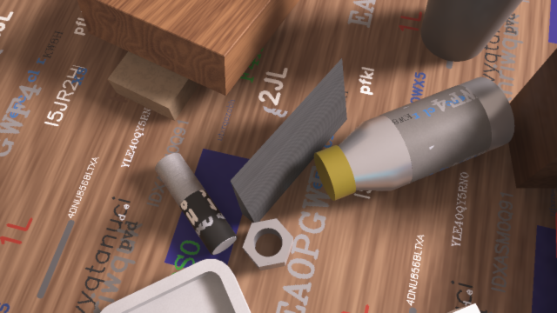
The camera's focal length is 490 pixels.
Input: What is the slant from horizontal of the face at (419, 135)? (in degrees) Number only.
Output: 12
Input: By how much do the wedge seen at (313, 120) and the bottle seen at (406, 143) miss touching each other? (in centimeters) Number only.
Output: 0.7
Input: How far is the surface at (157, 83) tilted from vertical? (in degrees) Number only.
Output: 90
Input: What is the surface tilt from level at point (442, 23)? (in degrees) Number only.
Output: 85
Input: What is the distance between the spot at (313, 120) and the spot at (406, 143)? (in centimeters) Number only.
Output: 5.4
